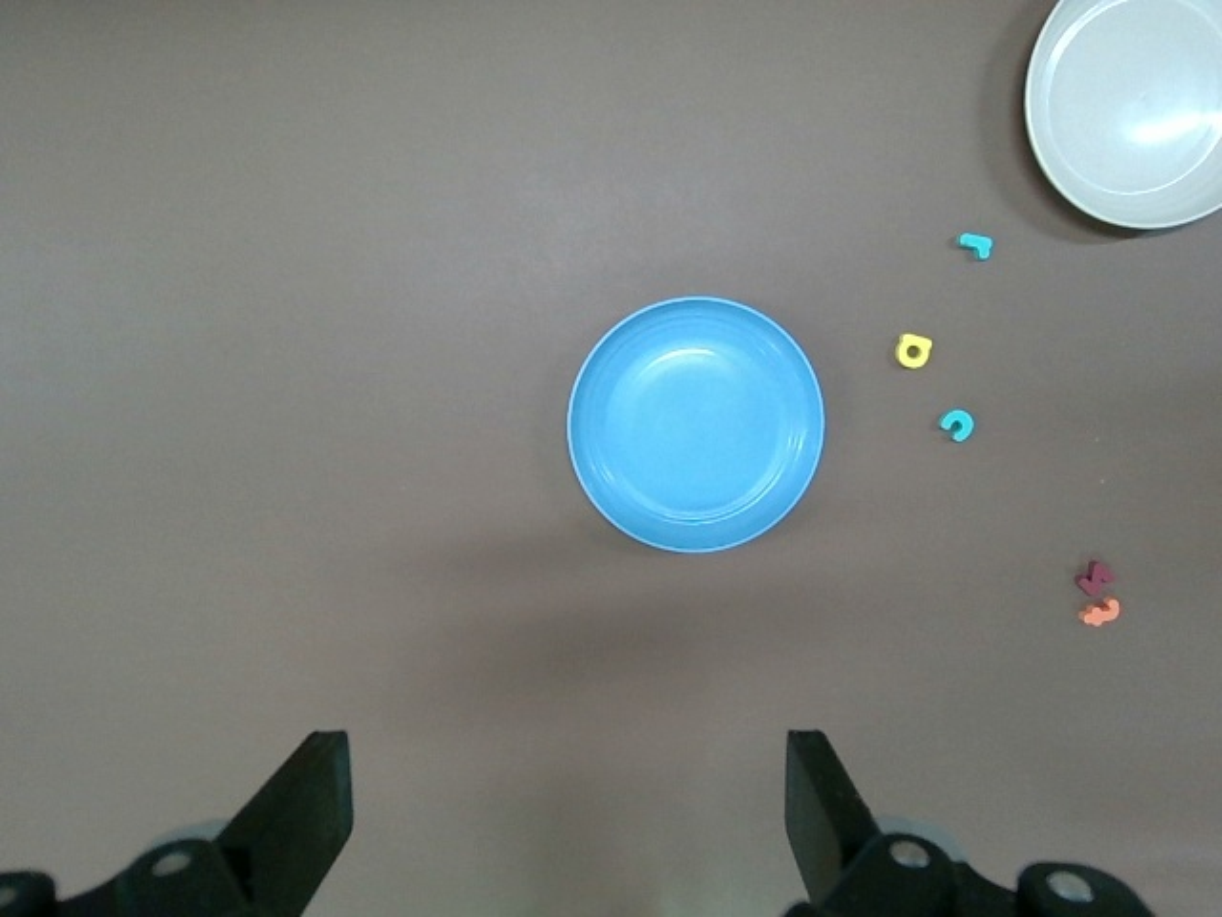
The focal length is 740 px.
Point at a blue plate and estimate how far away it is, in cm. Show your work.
Location: (697, 402)
Opposite edges: (568, 424), (823, 424)
Span in the image = 823 - 568 = 255 px
Physical span ≈ 19.7 cm
Distance from the camera = focal length · physical span / span in the image = 740 · 19.7 / 255 = 57.2 cm
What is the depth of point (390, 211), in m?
0.57
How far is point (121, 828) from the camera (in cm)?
64.8
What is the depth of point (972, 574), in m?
0.61
